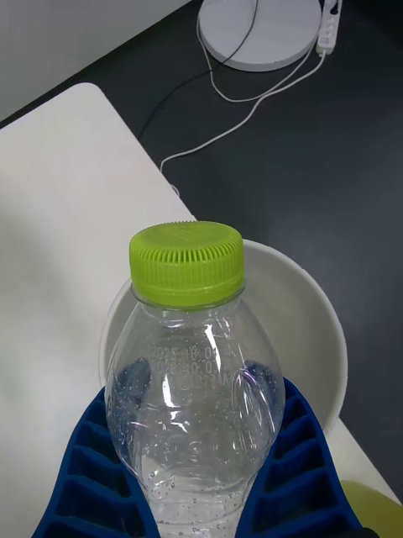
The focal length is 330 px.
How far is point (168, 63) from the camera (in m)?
1.553
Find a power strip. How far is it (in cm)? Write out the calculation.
Position in the image: (331, 15)
Opposite edges: (321, 25), (338, 28)
Apparent size = sqrt((338 - 321)^2 + (28 - 25)^2) = 17 px
Physical size ≈ 7.5 cm
Distance = focal length * physical size / apparent size = 330 * 7.5 / 17 = 145.6 cm
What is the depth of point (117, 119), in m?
0.610
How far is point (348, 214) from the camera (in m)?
1.303
